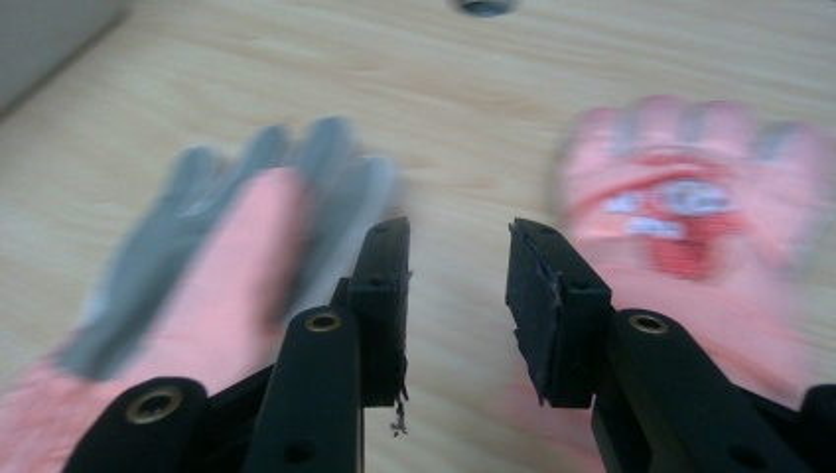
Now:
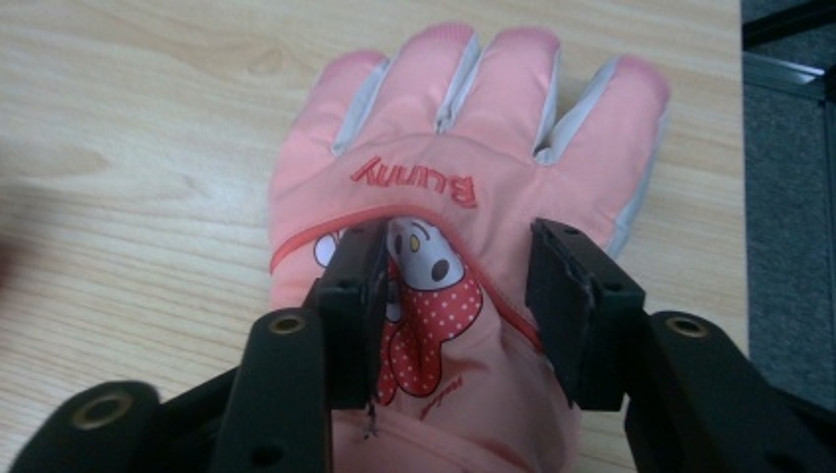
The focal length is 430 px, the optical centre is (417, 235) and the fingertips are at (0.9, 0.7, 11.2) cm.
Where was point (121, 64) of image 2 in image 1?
[433, 107]
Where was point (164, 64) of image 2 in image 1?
[460, 109]
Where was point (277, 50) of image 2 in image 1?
[533, 105]
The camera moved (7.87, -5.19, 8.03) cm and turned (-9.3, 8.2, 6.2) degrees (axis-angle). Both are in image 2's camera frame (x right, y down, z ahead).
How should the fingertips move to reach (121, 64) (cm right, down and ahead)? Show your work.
Same point in image 1: (433, 107)
Lens distortion: small
Corrected for the turn = (433, 107) rotated by (9.3, -8.2, -6.2) degrees = (351, 28)
Shift in x = 351 - 121 = 230 px
Pixels from centre = 351 - 417 = -66 px
Depth = (focal length * move right - pixels from centre * move ahead) / shift = (430 * 7.87 - (-66) * 8.03) / 230 = (3384.1 - (-529.98)) / 230 = 3914.08 / 230 = 17.0 cm
Right of the camera: about -11.8 cm
Down from the camera: about -6.9 cm
Offset = (right, down, depth) - fingertips = (-11.8, -6.9, 17.0) - (0.9, 0.7, 11.2) = (-12.7, -7.6, 5.8) cm
Between the fingers? no
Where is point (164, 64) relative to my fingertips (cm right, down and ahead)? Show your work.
Same point in image 1: (460, 109)
Lens distortion: small
Corrected for the turn = (460, 109) rotated by (9.3, -8.2, -6.2) degrees = (380, 28)
Shift in x = 380 - 164 = 216 px
Pixels from centre = 380 - 417 = -37 px
Depth = (focal length * move right - pixels from centre * move ahead) / shift = (430 * 7.87 - (-37) * 8.03) / 216 = (3384.1 - (-297.11)) / 216 = 3681.21 / 216 = 17.0 cm
Right of the camera: about -10.1 cm
Down from the camera: about -6.9 cm
Offset = (right, down, depth) - fingertips = (-10.1, -6.9, 17.0) - (0.9, 0.7, 11.2) = (-11.0, -7.6, 5.8) cm
Between the fingers? no
